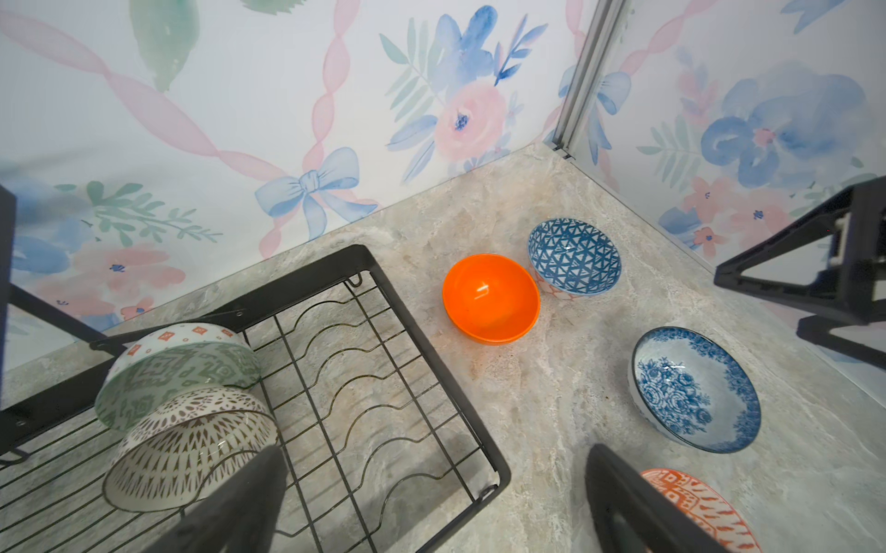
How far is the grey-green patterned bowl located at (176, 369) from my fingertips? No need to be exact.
The grey-green patterned bowl located at (176, 369) is located 35 cm from the end effector's fingertips.
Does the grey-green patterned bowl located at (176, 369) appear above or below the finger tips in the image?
The grey-green patterned bowl located at (176, 369) appears above the finger tips in the image.
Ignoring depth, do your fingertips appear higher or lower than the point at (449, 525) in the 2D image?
The fingertips are higher in the 2D image.
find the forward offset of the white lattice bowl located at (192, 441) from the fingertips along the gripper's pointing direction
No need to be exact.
The remaining forward travel before the fingers are even with the white lattice bowl located at (192, 441) is 14 cm.
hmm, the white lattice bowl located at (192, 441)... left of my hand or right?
The lateral correction needed for the white lattice bowl located at (192, 441) is to the left.
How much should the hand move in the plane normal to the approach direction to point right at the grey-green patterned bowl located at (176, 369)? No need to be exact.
The alignment correction needed for the grey-green patterned bowl located at (176, 369) in the gripper frame is 26 cm left and 13 cm down.
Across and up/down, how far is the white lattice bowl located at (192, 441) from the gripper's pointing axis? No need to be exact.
In the end effector's frame, pointing the fingers straight at the white lattice bowl located at (192, 441) calls for a shift of 23 cm left and 17 cm down.
